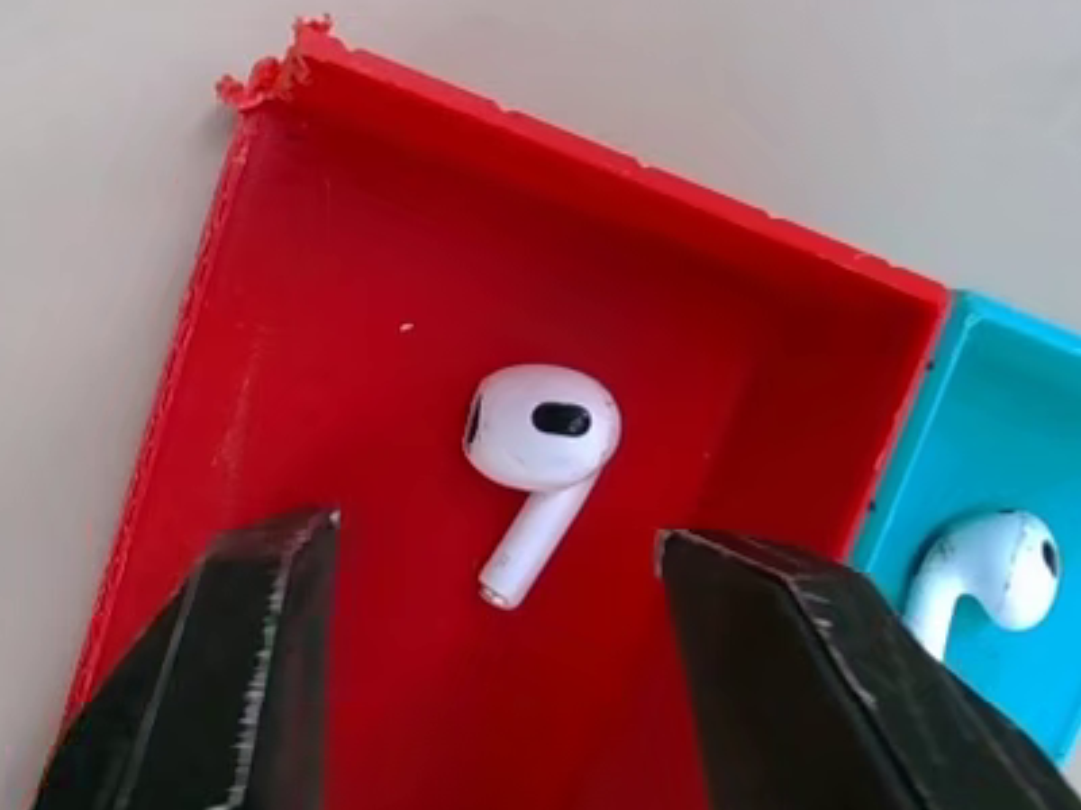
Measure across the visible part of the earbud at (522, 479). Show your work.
True size ≈ 1.6 cm
Endpoints: (462, 444), (576, 511)
Size in pixels = √((576 − 462)² + (511 − 444)²) = 132 px
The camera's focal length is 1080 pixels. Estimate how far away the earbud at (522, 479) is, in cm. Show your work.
Distance from the camera = focal length × true size / size in pixels = 1080 × 1.6 / 132 = 13.1 cm
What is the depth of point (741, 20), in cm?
12.8
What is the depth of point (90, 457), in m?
0.123
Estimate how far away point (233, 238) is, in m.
0.121
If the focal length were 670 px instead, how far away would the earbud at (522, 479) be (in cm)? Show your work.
Distance from the camera = focal length × true size / size in pixels = 670 × 1.6 / 132 = 8.1 cm
